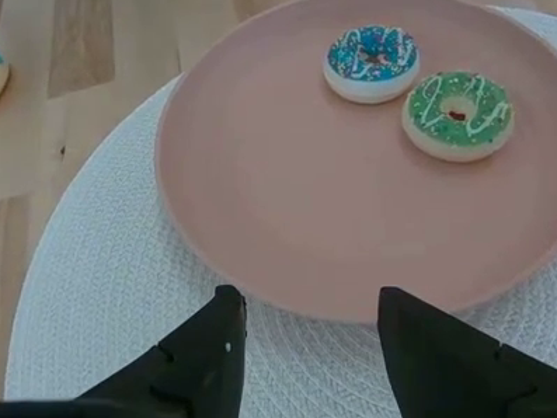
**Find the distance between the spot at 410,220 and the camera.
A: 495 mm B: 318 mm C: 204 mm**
C

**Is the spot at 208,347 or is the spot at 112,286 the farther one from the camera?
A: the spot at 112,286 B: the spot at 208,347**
A

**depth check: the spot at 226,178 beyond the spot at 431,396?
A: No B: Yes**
B

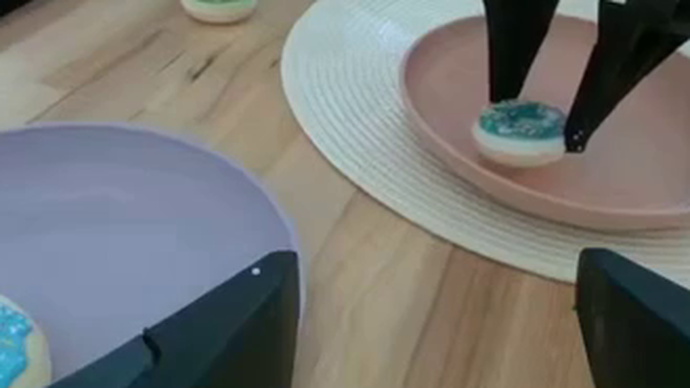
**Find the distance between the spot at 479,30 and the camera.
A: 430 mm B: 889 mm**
A

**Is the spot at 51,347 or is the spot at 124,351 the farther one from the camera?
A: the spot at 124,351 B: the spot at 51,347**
B

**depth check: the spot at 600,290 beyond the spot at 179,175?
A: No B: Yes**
A

